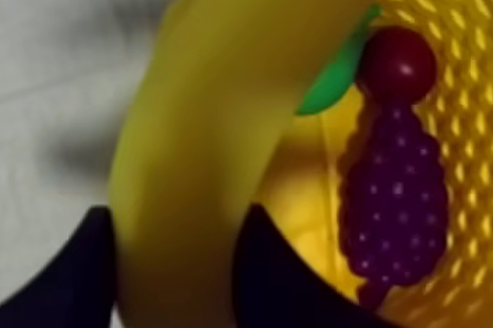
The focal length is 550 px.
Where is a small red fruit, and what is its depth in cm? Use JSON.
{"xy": [397, 76], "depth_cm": 28.9}
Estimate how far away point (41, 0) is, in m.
0.345
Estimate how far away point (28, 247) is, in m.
0.334
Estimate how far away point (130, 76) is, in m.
0.338
